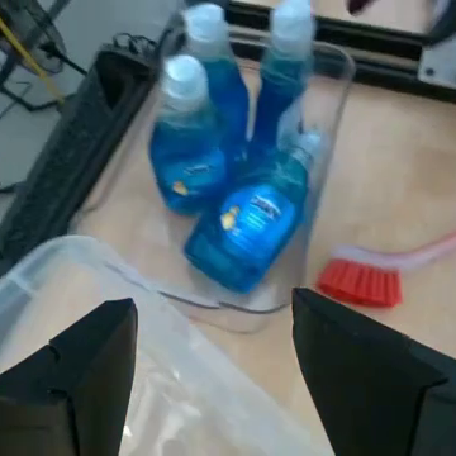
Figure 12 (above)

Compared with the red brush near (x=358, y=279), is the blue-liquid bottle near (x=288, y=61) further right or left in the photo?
Left
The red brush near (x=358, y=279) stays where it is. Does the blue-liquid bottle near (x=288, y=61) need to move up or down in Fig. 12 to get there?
Down
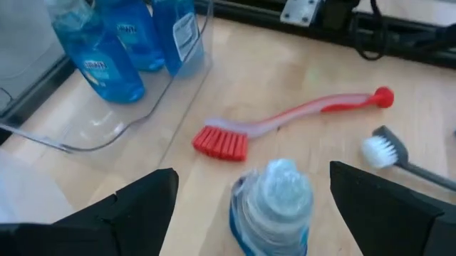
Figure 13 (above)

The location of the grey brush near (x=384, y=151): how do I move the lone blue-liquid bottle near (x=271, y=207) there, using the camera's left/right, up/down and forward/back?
Right 15.1 cm; up 1.1 cm; forward 14.9 cm
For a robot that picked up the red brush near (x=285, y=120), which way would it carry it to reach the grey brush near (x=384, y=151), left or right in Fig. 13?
Right
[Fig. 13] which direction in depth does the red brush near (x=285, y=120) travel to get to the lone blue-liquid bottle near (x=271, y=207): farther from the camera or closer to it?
Closer
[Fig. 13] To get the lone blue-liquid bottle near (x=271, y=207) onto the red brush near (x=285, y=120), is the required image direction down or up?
Up
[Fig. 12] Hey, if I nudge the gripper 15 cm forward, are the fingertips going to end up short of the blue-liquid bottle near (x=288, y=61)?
Yes
